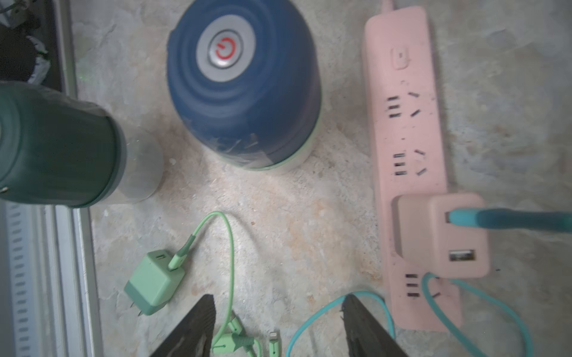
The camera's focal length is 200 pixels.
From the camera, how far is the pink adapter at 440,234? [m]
Around 0.103 meters.

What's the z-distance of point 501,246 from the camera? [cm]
Around 16.1 centimeters.

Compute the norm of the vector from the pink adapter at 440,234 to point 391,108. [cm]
Around 9.9 centimeters.

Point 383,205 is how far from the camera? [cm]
Around 15.5 centimeters.

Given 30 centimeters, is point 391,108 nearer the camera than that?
Yes.

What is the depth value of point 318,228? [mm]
Around 194 millimeters.

